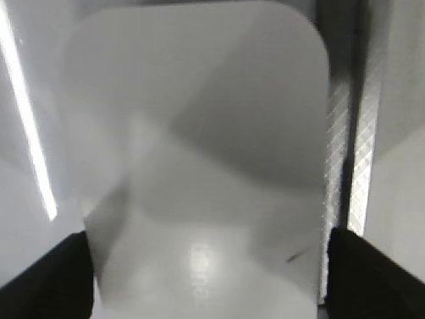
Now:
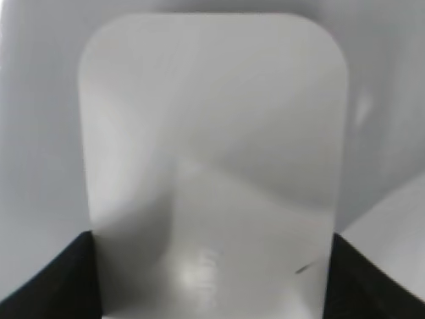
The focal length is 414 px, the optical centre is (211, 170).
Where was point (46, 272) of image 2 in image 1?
on the gripper
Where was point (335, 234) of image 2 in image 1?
on the gripper
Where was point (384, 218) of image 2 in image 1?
out of view
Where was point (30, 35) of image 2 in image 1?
out of view
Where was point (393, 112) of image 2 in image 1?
out of view
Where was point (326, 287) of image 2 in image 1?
on the gripper
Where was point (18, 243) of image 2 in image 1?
out of view
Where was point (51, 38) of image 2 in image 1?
out of view
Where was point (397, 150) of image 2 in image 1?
out of view
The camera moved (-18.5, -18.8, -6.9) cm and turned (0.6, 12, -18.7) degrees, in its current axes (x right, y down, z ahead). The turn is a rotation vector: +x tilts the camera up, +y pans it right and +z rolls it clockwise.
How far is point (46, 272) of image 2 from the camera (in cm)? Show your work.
Match in image 1: it moves with the camera, so can't triangulate
Depth by eye ≈ 9.3 cm
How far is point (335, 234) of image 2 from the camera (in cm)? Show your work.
Match in image 1: it moves with the camera, so can't triangulate
Depth by eye ≈ 11.1 cm
